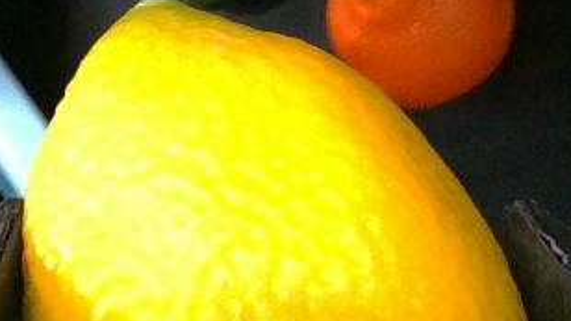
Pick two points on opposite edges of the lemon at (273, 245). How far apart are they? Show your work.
Real span ≈ 5.4 cm
Edge pixels: (25, 245), (497, 245)
Span in pixels = 497 - 25 = 472 px
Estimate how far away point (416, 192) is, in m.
0.080
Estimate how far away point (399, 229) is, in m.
0.076
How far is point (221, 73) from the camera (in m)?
0.087
